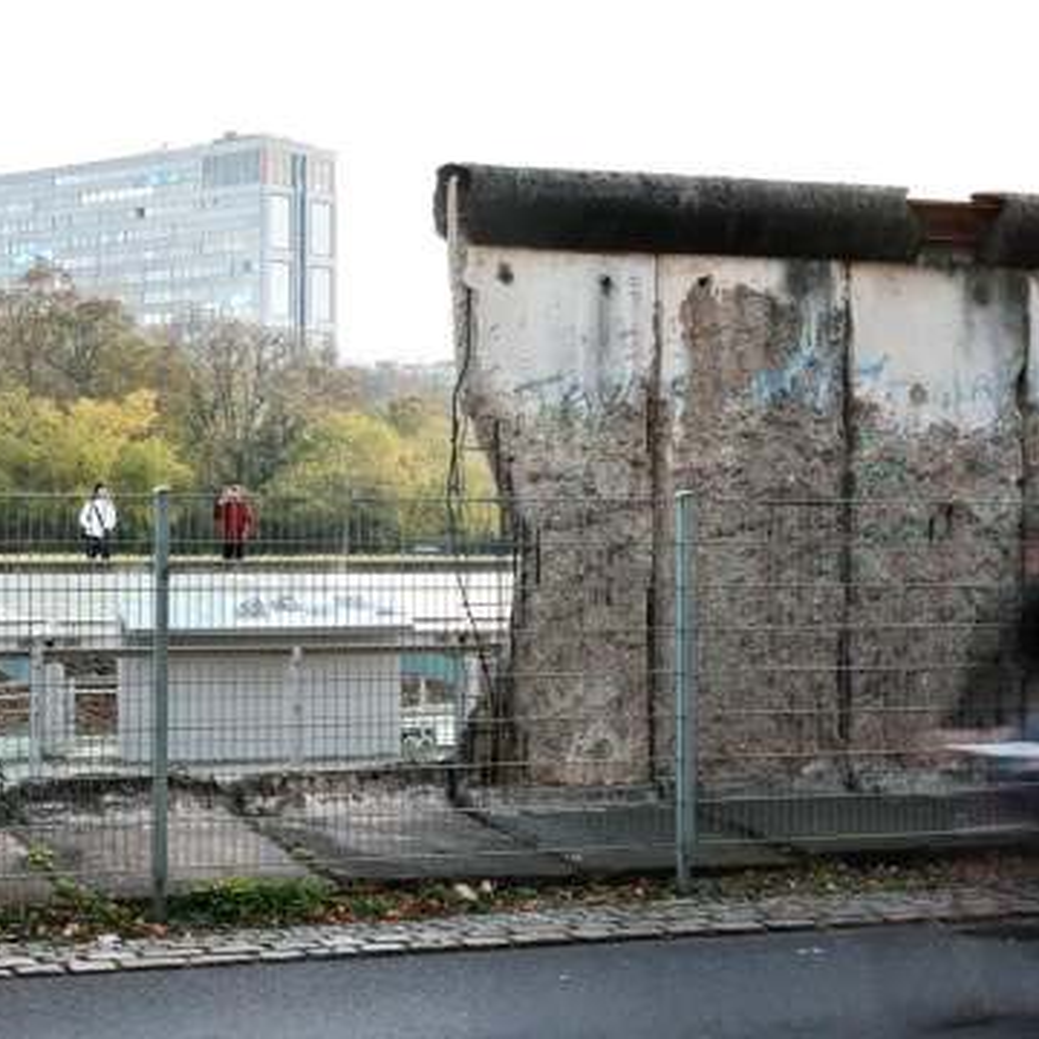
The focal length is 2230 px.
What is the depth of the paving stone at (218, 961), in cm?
941.4
